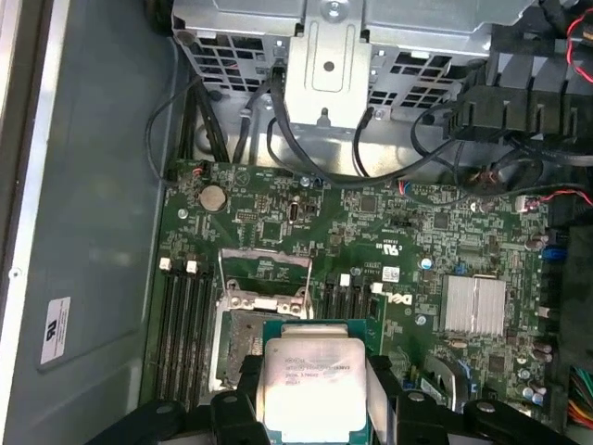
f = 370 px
Is the cpu cover seen at [270, 299] further back in the scene than the point at [344, 19]? True or false?
True

Find the distance between the point at [69, 362] and the camera. No need to be exact. Tell me briefly.
Estimated at 194 millimetres.

From this vantage point, how far off is the point at [306, 168]? No need to be exact. Tell me briefly.
Roughly 297 millimetres.

Could you estimate how far the point at [129, 122] is from the camera? No need to be exact. Tell me briefly.
Roughly 230 millimetres.

If I'm looking through this camera, how far away is the point at [210, 74]? No need to be exact. Answer in a sentence.
The camera is 280 millimetres from the point at [210, 74].

What depth does the camera see the point at [161, 230] at? No need to be exact. Answer in a sentence.
It's 293 millimetres away.

Depth reading at the point at [279, 90]? No need to be exact. Tell me briefly.
228 millimetres from the camera.

